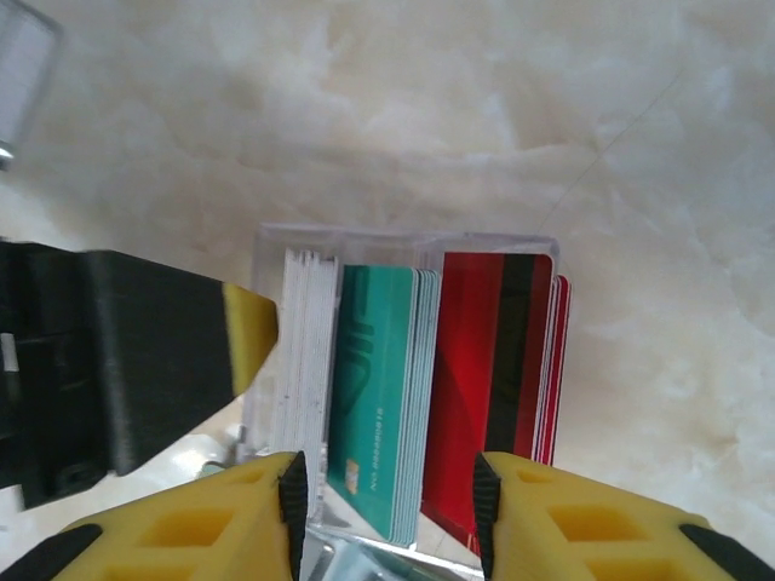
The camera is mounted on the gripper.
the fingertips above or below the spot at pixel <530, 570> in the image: above
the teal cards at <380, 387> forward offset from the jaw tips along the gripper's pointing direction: 5.3 cm
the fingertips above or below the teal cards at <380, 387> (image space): below
